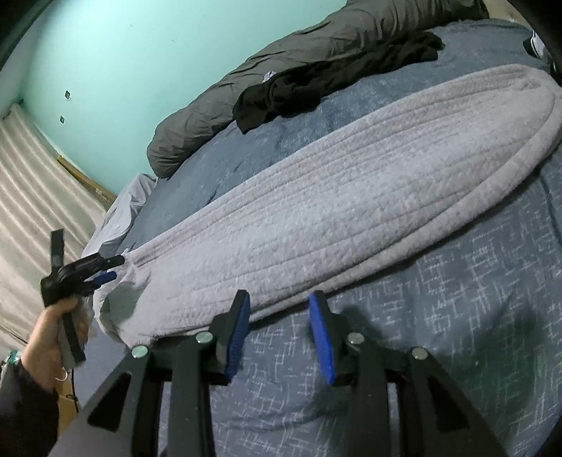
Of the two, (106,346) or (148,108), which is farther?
(148,108)

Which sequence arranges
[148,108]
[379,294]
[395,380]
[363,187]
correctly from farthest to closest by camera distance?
1. [148,108]
2. [363,187]
3. [379,294]
4. [395,380]

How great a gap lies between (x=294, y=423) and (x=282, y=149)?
1.183 ft

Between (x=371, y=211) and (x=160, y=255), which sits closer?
(x=371, y=211)

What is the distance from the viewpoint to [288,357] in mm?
142

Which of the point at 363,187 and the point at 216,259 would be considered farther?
the point at 216,259

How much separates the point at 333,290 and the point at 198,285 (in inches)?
5.05

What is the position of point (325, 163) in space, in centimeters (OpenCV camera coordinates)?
(4.4, -6.6, 21.1)

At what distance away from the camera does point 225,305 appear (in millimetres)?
163

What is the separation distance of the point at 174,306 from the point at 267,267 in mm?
127

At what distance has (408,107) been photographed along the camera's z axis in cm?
17.4

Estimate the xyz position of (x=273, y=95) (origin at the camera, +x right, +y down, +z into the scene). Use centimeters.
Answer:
(-1.6, -28.6, 40.8)

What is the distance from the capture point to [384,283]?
0.432 feet

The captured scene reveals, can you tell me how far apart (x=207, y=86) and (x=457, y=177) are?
119.6 cm

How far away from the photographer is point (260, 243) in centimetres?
17.8

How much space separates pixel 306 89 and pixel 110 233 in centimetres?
114.1

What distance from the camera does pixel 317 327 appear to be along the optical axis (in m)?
0.096

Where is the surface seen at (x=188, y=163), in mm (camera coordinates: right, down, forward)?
(-395, -284, 854)

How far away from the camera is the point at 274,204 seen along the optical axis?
0.223 m

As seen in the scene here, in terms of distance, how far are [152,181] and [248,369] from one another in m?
1.425

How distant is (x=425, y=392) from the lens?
0.044 meters

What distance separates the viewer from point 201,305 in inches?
7.02

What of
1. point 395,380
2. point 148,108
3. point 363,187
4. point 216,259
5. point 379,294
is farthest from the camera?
point 148,108
